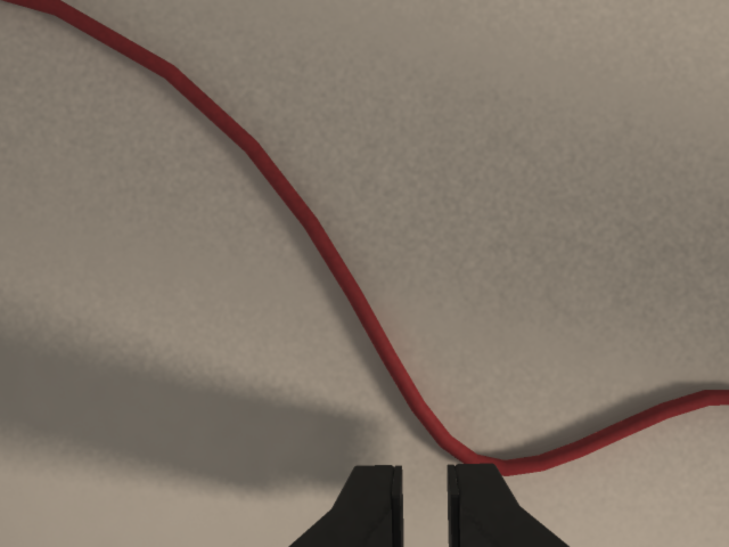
In the wrist view, the vertical jog that puts the tool tip in line with pixel 84,131 is 9 centimeters up.
Pixel 84,131 is positioned to the gripper's left.
Horizontally, pixel 662,74 is offset from the gripper to the right.
The Euclidean distance from the gripper fingertips to pixel 261,104 is 10 centimeters.
Ignoring sideways offset, pixel 662,74 is ahead of the fingertips along the approach axis by 1 centimeter.
To be level with pixel 84,131, the gripper must still advance 1 centimeter.
Per the wrist feed, pointing the jaws at pixel 662,74 needs a move up.
